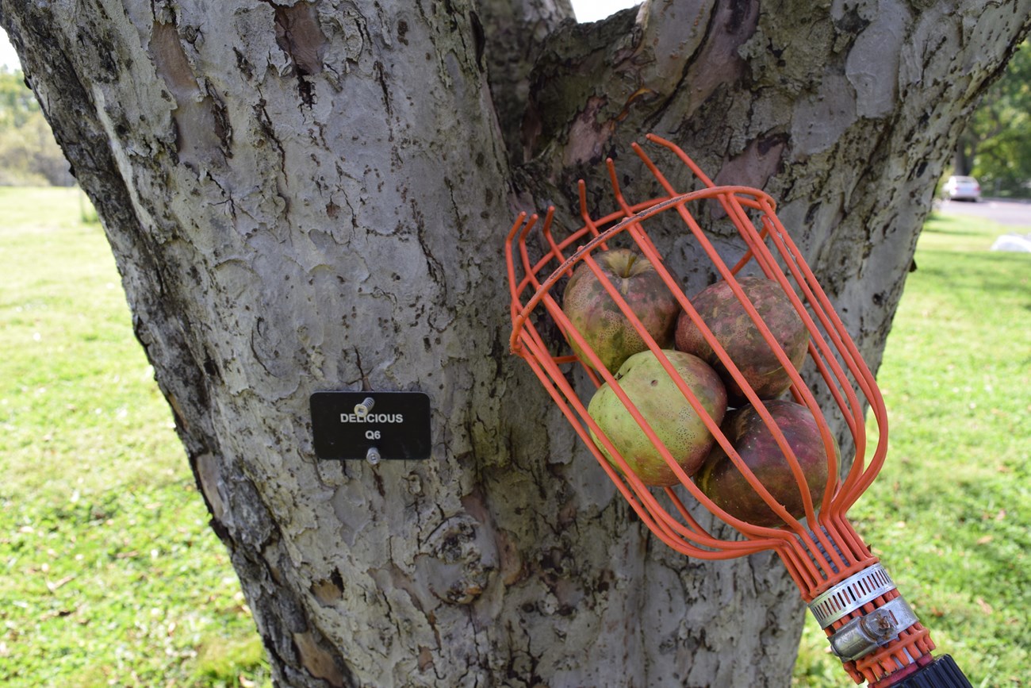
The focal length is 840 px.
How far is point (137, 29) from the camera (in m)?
0.462
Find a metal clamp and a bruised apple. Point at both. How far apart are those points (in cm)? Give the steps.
Metal clamp: pixel (872, 630), depth ≈ 38.6 cm
Bruised apple: pixel (766, 463), depth ≈ 41.6 cm
Offset in the image plane ≈ 8.3 cm
Depth offset = 41.6 − 38.6 = 3.0 cm
Total distance = √(offset in the image plane² + depth offset²) = √(8.3² + 3.0²) = 8.8 cm
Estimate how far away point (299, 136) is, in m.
0.480
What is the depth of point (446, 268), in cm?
51.9
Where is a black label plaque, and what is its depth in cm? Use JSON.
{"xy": [372, 425], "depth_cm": 51.9}
